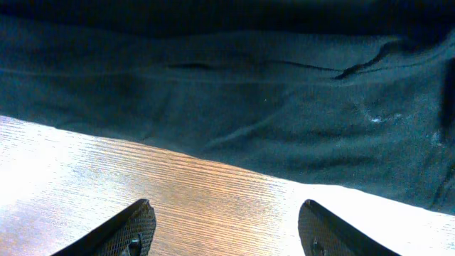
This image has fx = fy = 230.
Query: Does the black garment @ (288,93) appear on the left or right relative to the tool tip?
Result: Relative to the gripper, the black garment @ (288,93) is on the right.
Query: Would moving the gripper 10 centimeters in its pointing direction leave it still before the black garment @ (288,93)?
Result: Nope
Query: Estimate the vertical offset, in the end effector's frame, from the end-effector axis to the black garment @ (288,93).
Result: In the gripper's own frame, the vertical correction needed to align with the black garment @ (288,93) is 3.8 centimeters up.
